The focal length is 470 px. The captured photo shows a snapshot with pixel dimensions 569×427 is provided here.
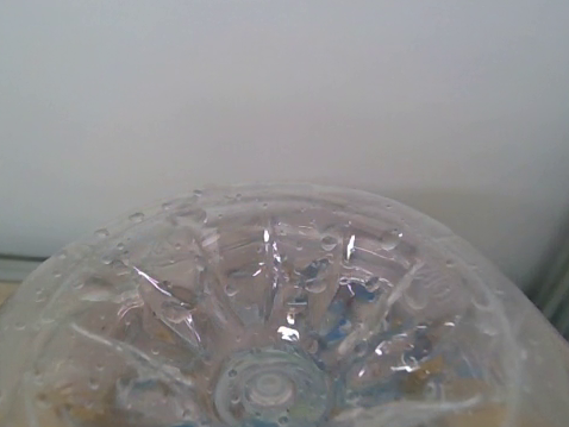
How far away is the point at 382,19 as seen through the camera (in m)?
0.483

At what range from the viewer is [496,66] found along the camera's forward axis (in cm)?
50.3

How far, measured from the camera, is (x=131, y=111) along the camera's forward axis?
0.582 meters

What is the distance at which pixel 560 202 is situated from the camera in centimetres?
61.0

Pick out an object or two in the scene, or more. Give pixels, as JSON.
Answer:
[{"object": "held bottle", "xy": [270, 389]}]

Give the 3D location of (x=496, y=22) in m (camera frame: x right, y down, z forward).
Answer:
(0.209, -0.189, 0.475)

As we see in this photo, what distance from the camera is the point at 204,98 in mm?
561

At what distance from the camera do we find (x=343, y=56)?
1.679 ft

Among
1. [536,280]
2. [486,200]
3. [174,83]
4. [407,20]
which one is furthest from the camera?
[536,280]

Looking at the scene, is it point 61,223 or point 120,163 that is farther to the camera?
point 61,223

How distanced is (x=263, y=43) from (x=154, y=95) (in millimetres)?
151

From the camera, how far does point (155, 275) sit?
113 mm

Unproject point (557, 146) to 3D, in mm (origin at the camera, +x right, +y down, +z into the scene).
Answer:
(318, -77, 559)

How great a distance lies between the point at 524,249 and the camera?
0.668m

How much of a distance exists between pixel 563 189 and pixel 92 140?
609mm

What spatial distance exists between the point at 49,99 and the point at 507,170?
577 mm

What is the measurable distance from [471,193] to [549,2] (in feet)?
0.765

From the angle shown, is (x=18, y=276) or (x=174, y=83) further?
(x=18, y=276)
